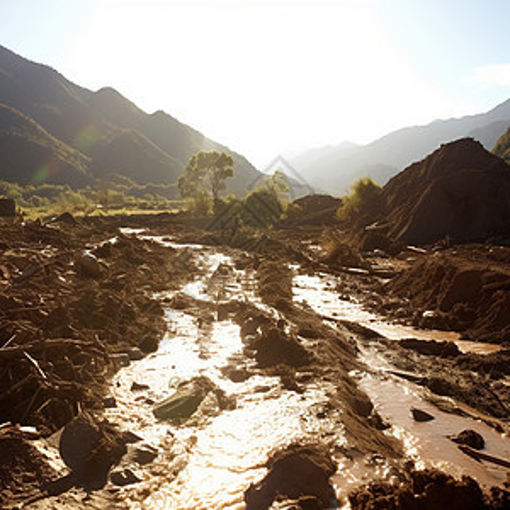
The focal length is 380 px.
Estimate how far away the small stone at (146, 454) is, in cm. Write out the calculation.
Edge pixels: (131, 455), (158, 455)
True span ~ 35.5 cm
Span in pixels = 158 - 131 = 27 px
Distance = focal length * true span / span in pixels = 380 * 35.5 / 27 = 499.6 cm
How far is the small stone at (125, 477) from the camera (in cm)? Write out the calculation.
Edge pixels: (110, 481), (136, 475)
True span ~ 32.9 cm
Span in pixels = sqrt((136 - 110)**2 + (481 - 475)**2) = 27 px
Distance = focal length * true span / span in pixels = 380 * 32.9 / 27 = 463.0 cm
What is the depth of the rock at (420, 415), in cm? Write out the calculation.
Edge pixels: (410, 411), (434, 418)
True span ~ 40.7 cm
Span in pixels = sqrt((434 - 410)**2 + (418 - 411)**2) = 25 px
Distance = focal length * true span / span in pixels = 380 * 40.7 / 25 = 618.6 cm
